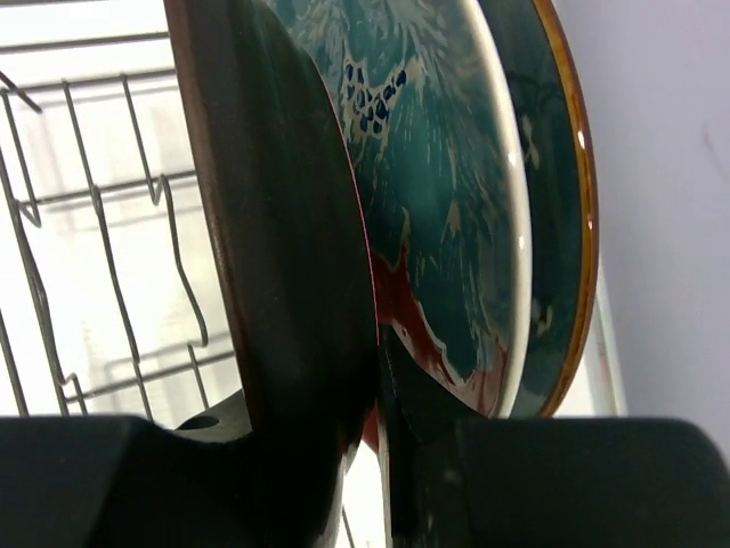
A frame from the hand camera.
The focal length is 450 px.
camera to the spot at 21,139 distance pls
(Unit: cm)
25.8
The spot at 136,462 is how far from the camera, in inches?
1.4
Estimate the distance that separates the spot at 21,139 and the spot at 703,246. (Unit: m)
0.444
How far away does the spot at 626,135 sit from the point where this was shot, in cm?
35.4
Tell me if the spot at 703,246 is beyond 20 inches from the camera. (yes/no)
no
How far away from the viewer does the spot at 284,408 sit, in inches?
3.2
